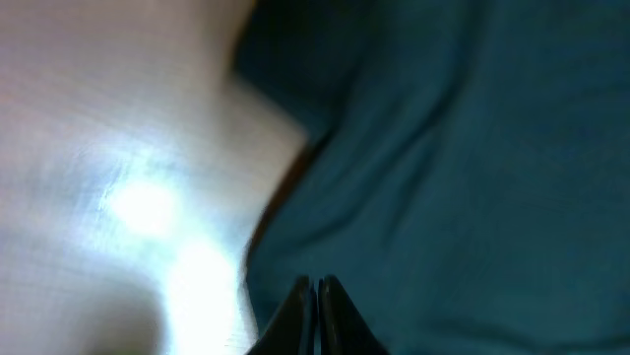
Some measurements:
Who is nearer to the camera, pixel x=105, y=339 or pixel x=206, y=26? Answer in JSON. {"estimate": "pixel x=206, y=26"}
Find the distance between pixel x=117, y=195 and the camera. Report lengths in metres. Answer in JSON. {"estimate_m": 0.19}
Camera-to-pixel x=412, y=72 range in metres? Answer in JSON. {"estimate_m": 0.22}
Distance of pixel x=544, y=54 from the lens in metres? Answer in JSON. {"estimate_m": 0.24}
